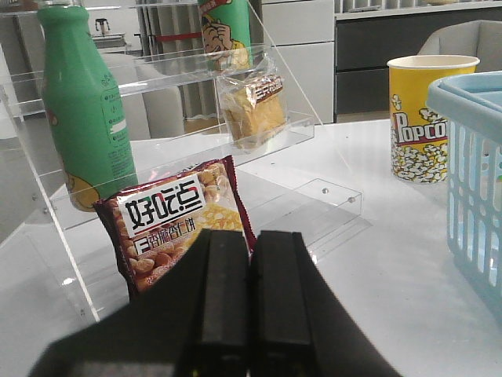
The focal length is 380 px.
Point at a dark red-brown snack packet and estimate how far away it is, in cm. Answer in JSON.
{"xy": [176, 228], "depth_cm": 35.7}
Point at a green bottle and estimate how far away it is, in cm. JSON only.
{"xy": [82, 110], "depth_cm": 33.3}
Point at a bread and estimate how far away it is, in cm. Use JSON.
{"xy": [252, 110], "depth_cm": 46.4}
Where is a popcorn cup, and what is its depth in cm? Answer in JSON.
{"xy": [427, 118], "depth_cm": 54.3}
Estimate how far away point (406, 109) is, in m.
0.555
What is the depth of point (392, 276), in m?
0.397
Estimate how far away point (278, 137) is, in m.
0.499
